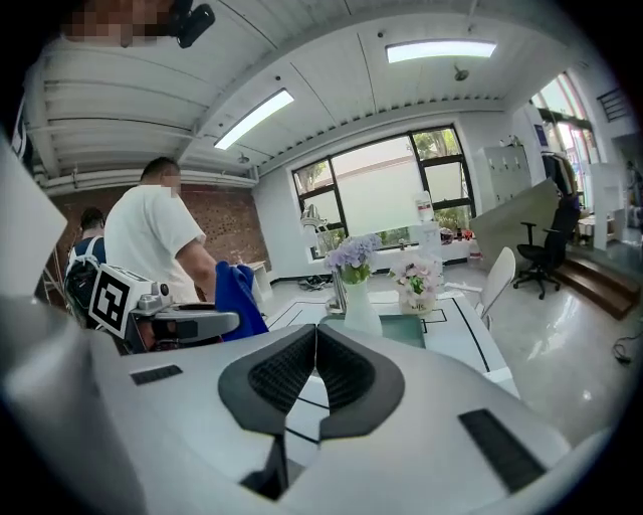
Q1. distance from camera to pixel [263, 235]? Give it in metres.
A1. 3.76

Q2. distance from camera to the cloth near [239, 297]? Give it in metres.
A2. 0.17

Q3. distance from camera to the pot near [359, 306]? Give it in metres.
A3. 0.36

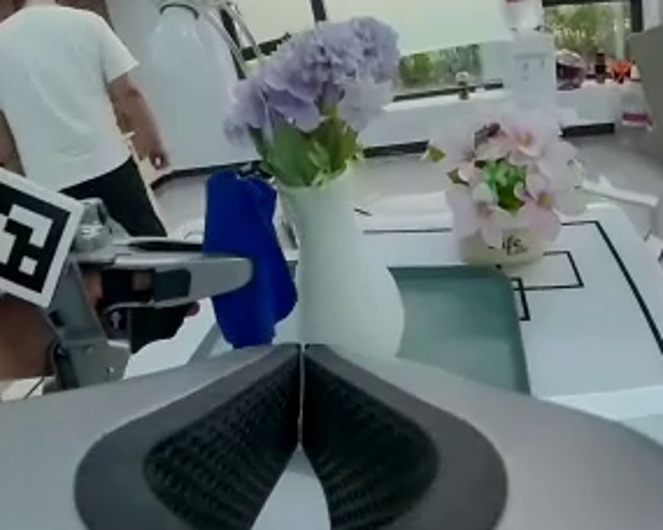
Q4. distance from camera to the tall white vase near [338, 273]? Give it in metres.
A4. 0.30

Q5. distance from camera to pixel [426, 296]? Give it in metres.
A5. 0.42

Q6. distance from camera to pixel [524, 73]? Give it in metres.
A6. 1.84

